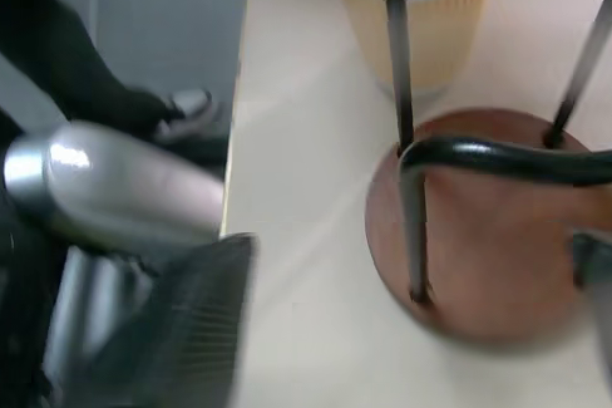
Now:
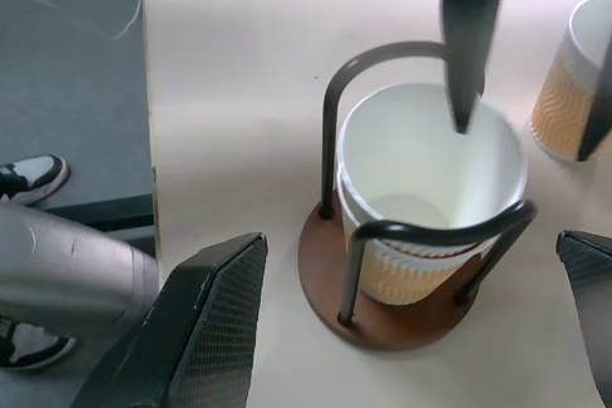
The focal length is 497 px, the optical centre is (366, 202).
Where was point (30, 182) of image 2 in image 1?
[184, 112]
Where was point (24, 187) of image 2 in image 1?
[181, 119]
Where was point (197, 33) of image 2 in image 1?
out of view
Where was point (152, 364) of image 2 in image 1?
on the gripper
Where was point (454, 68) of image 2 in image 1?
out of view
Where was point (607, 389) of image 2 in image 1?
on the gripper
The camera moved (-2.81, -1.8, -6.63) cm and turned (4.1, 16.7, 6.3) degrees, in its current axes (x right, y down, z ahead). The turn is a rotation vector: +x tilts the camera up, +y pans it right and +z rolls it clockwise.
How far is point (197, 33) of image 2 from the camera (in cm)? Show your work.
In image 1: out of view, so can't triangulate
Depth ≈ 36.6 cm
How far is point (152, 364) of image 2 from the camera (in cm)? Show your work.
In image 1: it moves with the camera, so can't triangulate
Depth ≈ 6.1 cm
